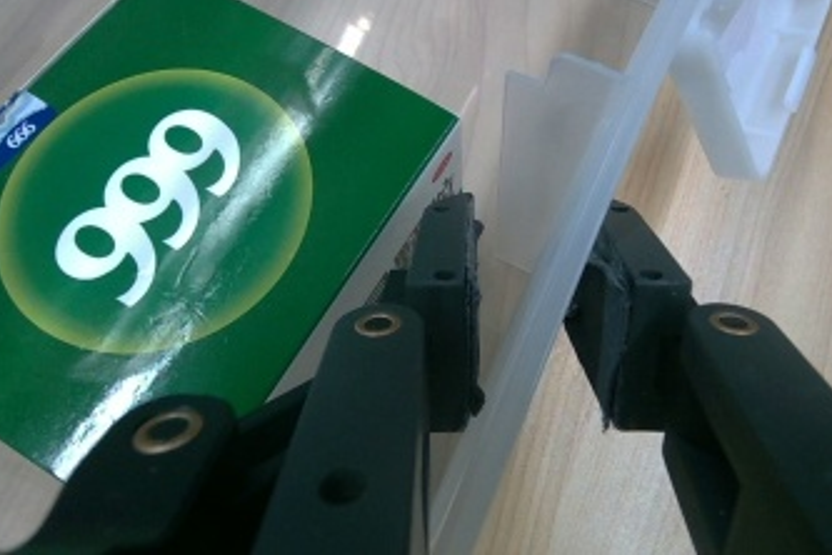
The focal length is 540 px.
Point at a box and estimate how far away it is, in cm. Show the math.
Pixel: (203, 173)
Edge pixels: (2, 437), (307, 37)
Span in pixels = sqrt((307 - 2)^2 + (437 - 37)^2) = 503 px
True span ≈ 8.6 cm
Depth = focal length * true span / span in pixels = 540 * 8.6 / 503 = 9.2 cm
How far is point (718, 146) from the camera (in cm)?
13.2
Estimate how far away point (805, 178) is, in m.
0.190
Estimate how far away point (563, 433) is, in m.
0.160
